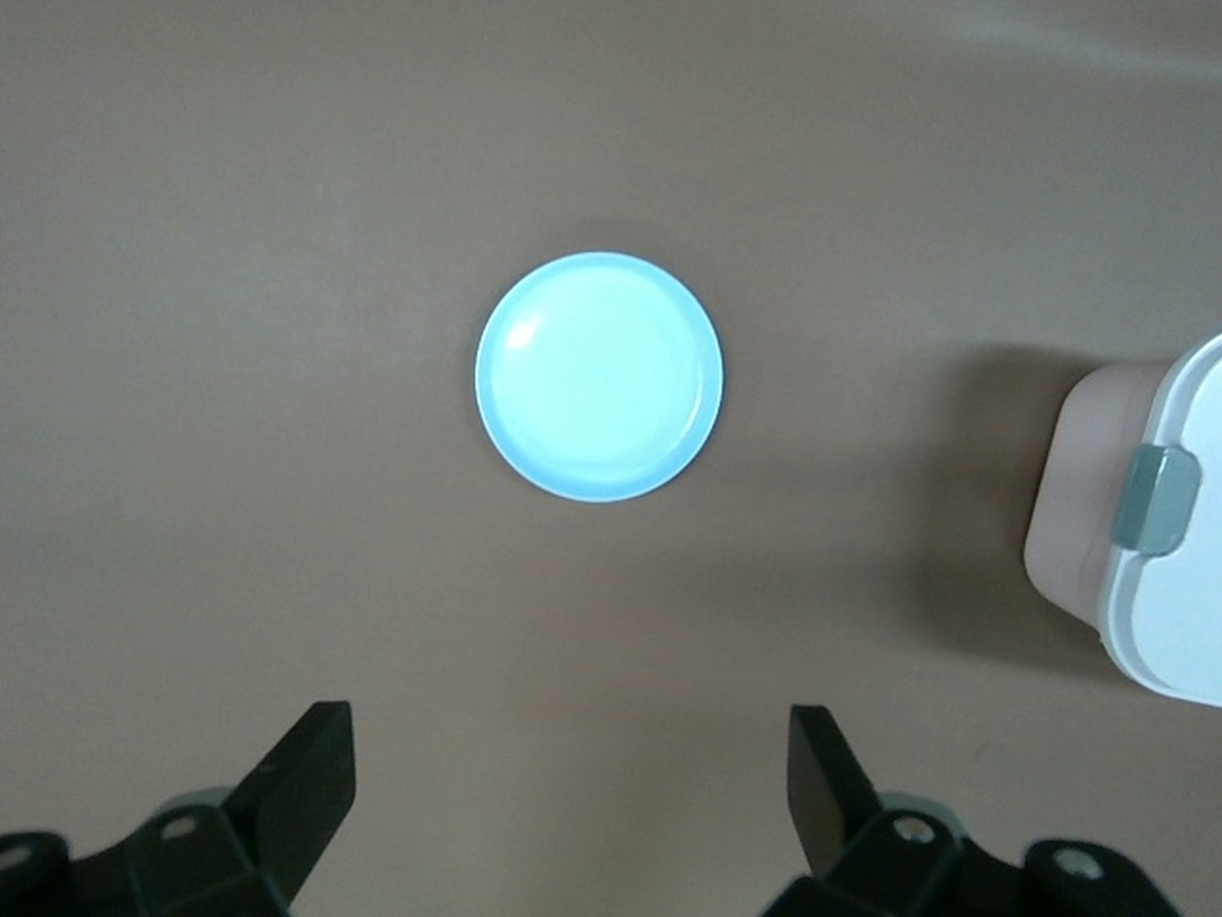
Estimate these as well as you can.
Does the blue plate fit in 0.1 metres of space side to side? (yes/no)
no
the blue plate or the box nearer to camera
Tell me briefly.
The box is in front.
